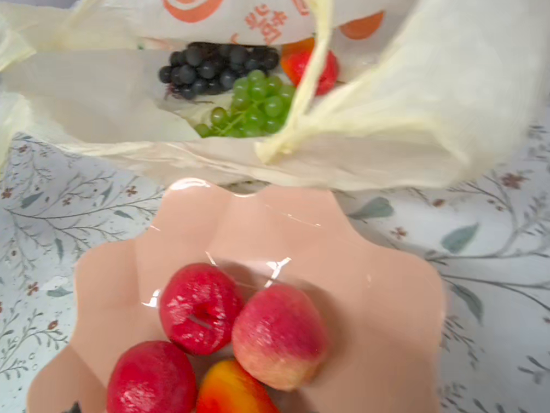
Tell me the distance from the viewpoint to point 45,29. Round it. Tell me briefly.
Point 45,29 lies at roughly 24 centimetres from the camera.
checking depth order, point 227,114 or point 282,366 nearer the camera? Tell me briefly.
Between point 227,114 and point 282,366, the one more in the foreground is point 282,366.
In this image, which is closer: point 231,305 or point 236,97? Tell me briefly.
Looking at point 231,305 and point 236,97, what sits nearer the lens is point 231,305.
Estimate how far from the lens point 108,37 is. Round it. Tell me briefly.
Point 108,37 appears at a camera distance of 28 centimetres.
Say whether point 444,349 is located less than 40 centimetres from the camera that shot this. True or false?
True
